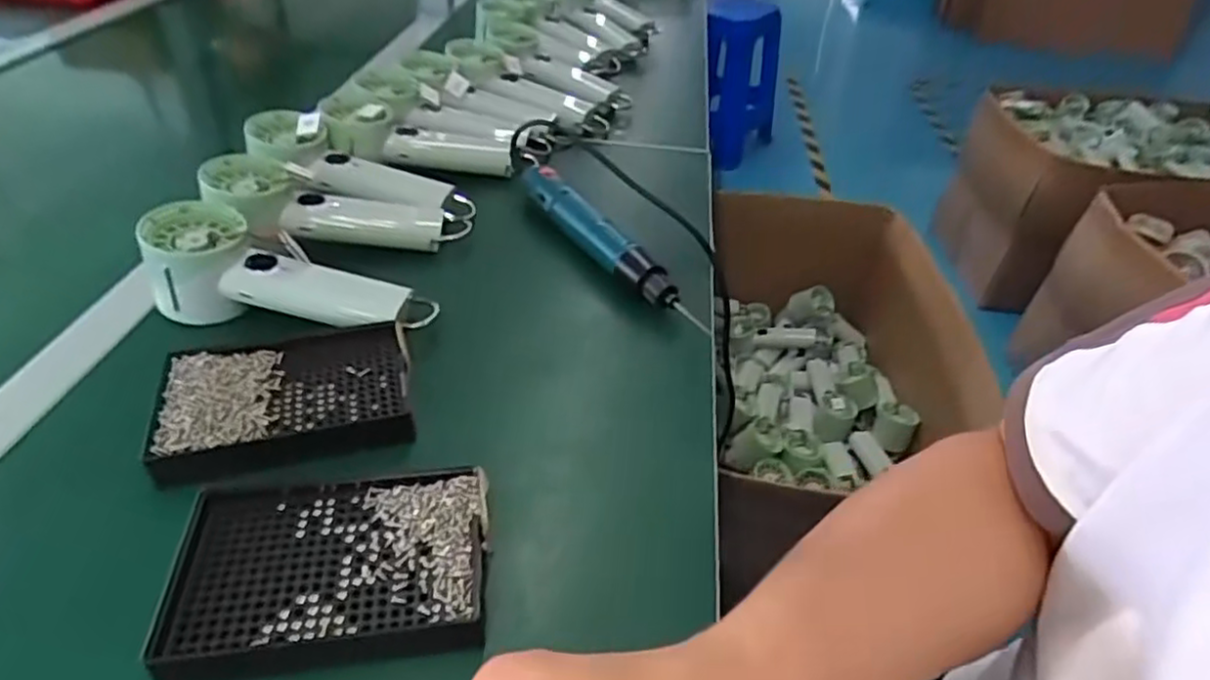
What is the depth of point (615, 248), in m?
0.529
